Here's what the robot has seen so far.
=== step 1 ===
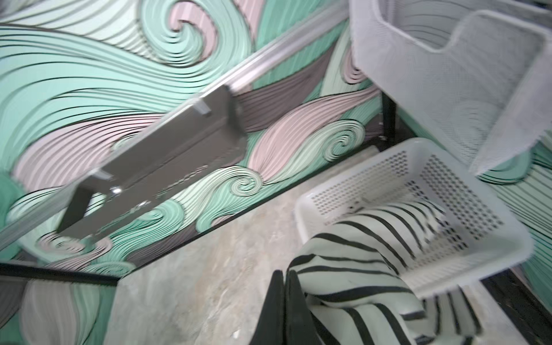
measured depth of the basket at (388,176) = 0.51 m.
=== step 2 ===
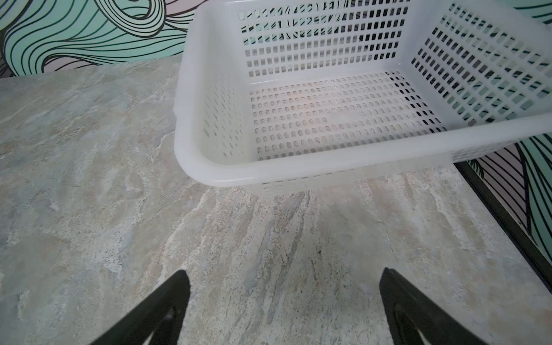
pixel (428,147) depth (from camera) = 0.12 m.
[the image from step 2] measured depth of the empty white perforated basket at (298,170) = 0.11 m.
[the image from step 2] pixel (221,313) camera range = 0.16 m.
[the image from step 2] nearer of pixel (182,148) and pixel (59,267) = Pixel (182,148).
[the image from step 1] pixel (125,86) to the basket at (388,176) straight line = 0.61 m.
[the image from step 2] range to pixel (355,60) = 0.32 m.
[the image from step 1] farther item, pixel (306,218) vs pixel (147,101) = Pixel (306,218).
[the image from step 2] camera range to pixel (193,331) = 0.16 m.
